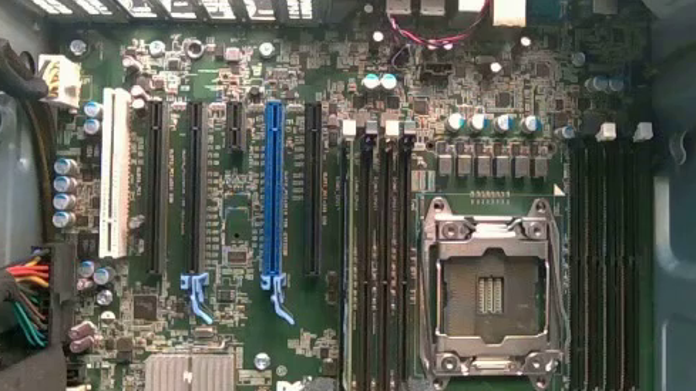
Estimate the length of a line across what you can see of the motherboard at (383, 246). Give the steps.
Actual span ≈ 31.1 cm
Edge pixels: (77, 260), (650, 234)
Apparent span = √((650 − 77)² + (260 − 234)²) = 574 px
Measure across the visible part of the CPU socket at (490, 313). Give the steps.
Actual span ≈ 8.5 cm
Edge pixels: (490, 375), (492, 216)
Apparent span = √((492 − 490)² + (375 − 216)²) = 159 px
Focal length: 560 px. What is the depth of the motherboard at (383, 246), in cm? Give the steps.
Depth = focal length × actual span / apparent span = 560 × 31.1 / 574 = 30.3 cm
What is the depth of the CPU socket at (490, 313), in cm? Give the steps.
Depth = focal length × actual span / apparent span = 560 × 8.5 / 159 = 29.9 cm
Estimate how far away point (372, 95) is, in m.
0.306
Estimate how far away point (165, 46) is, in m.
0.303
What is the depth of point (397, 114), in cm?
30.5
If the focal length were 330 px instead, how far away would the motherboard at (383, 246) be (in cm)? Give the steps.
Depth = focal length × actual span / apparent span = 330 × 31.1 / 574 = 17.9 cm
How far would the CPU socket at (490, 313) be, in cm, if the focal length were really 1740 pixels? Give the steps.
Depth = focal length × actual span / apparent span = 1740 × 8.5 / 159 = 93.0 cm
